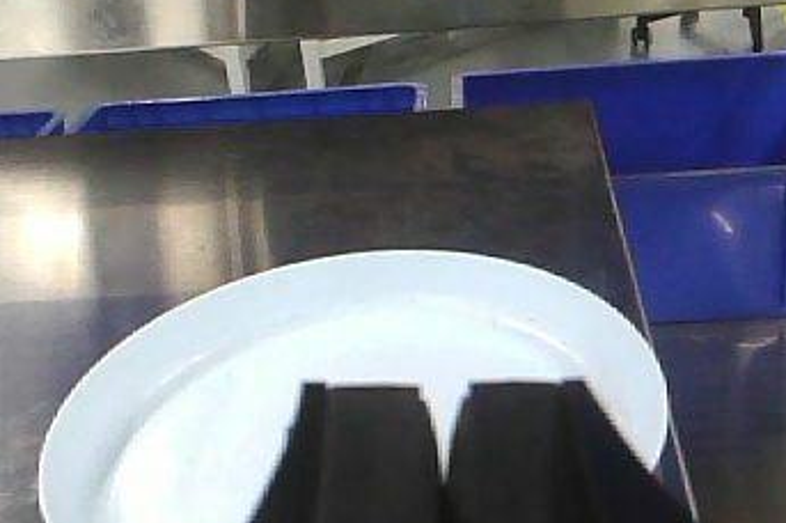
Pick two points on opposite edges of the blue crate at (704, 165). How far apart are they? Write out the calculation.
True span ~ 28.5 cm
Opposite edges: (699, 61), (712, 318)
Apparent span = sqrt((712 - 699)**2 + (318 - 61)**2) = 257 px
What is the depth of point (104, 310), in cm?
45.1
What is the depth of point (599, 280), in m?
0.44
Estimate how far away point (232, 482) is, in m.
0.34
